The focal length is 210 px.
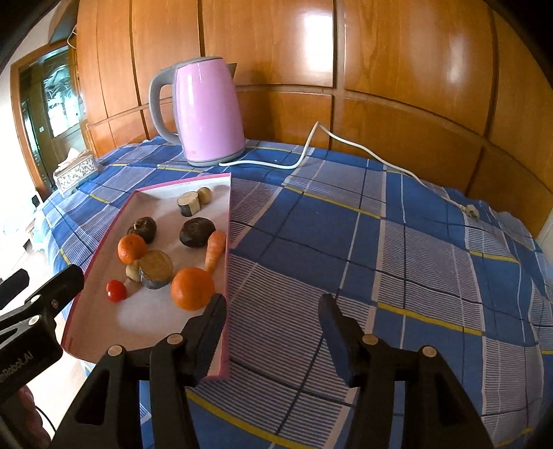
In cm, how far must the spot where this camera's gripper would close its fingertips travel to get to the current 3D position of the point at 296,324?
6.8

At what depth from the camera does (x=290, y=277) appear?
0.22 metres

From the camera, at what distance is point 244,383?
140 mm

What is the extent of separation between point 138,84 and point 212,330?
3.096 feet

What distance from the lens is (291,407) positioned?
124mm

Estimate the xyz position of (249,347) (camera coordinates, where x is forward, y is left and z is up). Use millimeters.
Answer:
(163, 19, -90)

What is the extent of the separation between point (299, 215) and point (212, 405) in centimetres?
25.0

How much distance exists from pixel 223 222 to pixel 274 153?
0.25 meters

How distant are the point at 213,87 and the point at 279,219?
0.29 meters

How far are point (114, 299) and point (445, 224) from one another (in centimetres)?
48.9

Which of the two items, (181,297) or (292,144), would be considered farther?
(292,144)

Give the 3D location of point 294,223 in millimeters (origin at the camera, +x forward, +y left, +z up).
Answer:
(280, -30, 23)

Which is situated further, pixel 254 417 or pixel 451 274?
pixel 451 274

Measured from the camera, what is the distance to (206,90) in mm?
319

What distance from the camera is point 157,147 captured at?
0.59 meters

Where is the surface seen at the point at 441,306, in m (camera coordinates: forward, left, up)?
(0.182, -0.199, -0.077)

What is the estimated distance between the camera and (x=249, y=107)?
0.49 metres

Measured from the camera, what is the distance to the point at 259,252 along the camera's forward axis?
0.24 m

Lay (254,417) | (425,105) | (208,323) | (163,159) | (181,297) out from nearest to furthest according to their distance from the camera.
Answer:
1. (208,323)
2. (254,417)
3. (181,297)
4. (425,105)
5. (163,159)

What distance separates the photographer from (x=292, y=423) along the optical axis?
11.5 cm

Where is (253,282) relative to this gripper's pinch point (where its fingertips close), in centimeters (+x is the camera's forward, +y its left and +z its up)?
(8.5, 2.0, -0.5)

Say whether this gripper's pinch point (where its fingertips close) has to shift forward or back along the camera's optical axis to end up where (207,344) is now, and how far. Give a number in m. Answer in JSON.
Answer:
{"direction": "back", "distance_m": 0.052}

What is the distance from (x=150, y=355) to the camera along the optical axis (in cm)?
6.1

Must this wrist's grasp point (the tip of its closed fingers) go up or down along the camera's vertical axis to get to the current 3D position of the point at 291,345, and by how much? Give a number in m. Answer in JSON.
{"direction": "down", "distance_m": 0.053}

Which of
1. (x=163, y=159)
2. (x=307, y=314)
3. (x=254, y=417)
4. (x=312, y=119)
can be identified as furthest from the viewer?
(x=163, y=159)

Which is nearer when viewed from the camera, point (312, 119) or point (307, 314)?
point (307, 314)

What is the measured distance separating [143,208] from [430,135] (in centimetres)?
60.7
